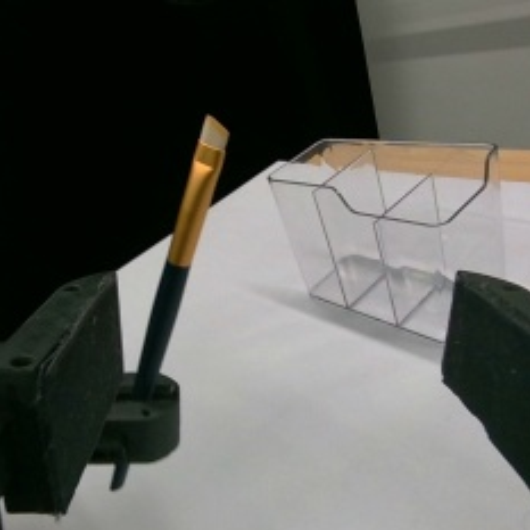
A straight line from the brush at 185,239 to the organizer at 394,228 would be 0.162 metres long.
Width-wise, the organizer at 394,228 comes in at 0.132 metres.
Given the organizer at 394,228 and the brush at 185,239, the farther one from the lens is the organizer.
